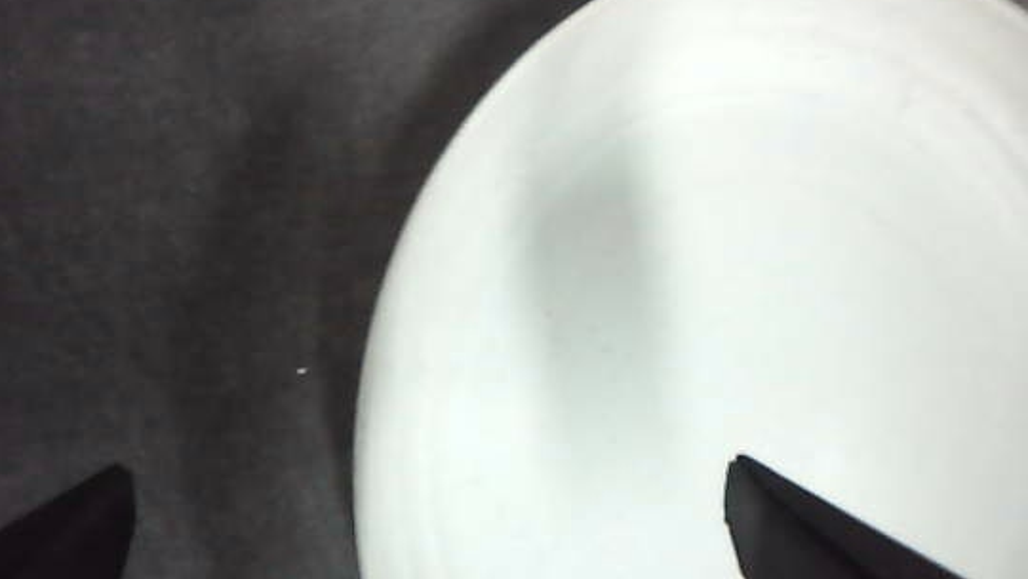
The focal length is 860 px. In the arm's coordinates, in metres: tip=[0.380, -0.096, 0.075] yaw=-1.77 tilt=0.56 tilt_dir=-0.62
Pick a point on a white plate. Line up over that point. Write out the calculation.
White plate: at (705, 315)
Going straight down, the gripper lands at: (398, 470)
Gap right in the picture ~ 0.073 m
Gap up in the picture ~ 0.030 m
Picture right, in the arm's axes = (cos(yaw), sin(yaw)) = (cos(-1.77), sin(-1.77)) = (-0.198, -0.980)
Picture up, in the arm's axes = (-sin(yaw), cos(yaw)) = (0.980, -0.198)
Move = gap right * picture right + gap up * picture up = 0.073 * (-0.198, -0.980) + 0.030 * (0.980, -0.198) = (0.015, -0.077) m
Target = tip + move = (0.380, -0.096) + (0.015, -0.077) = (0.395, -0.173) m
Distance to move = sqrt(0.015**2 + (-0.077)**2) = 0.078 m
Lined up already (within 0.02 m)? 0.078 >= 0.02, so no
